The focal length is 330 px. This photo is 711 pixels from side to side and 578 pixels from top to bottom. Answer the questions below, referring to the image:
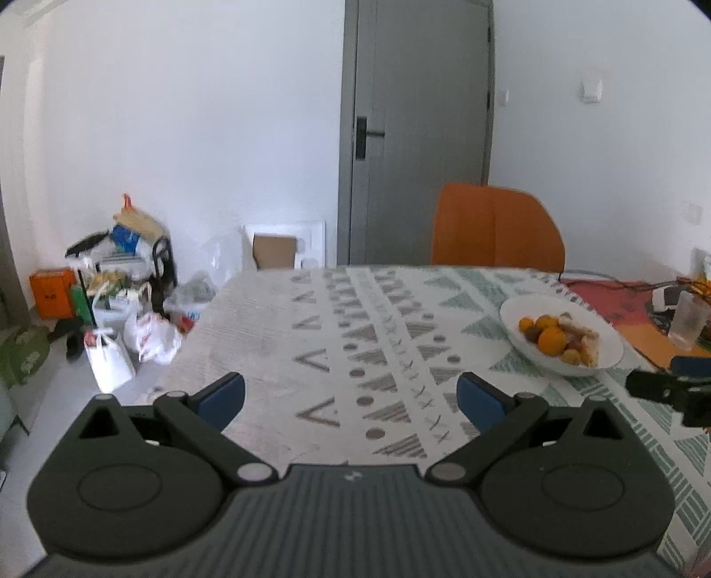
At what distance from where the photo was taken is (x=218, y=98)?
145.1cm

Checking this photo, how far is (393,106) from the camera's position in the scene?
1.582m

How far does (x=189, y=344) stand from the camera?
1.355 ft

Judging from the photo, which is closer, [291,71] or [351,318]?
[351,318]

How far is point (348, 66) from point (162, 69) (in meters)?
1.064

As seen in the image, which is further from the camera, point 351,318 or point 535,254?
point 535,254

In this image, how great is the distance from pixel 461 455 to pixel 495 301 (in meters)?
0.539

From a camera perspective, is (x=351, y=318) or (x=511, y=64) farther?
(x=511, y=64)

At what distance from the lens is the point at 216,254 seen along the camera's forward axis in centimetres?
164.7

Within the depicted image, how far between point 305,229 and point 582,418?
1.825 metres

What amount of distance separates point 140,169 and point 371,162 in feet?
4.456

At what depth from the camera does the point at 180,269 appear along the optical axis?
6.017 feet

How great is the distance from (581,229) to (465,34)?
133.8cm

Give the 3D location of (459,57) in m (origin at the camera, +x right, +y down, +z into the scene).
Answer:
(0.611, -1.384, 1.470)

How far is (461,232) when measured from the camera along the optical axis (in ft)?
2.928

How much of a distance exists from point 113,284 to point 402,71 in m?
1.999

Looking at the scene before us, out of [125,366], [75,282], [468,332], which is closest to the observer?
[468,332]

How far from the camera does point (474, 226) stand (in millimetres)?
920

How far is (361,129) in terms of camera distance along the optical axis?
162.3cm

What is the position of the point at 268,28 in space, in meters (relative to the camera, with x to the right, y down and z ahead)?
(-0.462, -1.453, 1.302)

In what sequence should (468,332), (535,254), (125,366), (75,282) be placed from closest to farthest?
(468,332) < (535,254) < (125,366) < (75,282)

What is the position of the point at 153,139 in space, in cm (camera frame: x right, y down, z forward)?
(-114.1, -90.2, 148.1)

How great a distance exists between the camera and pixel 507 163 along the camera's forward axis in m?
1.571
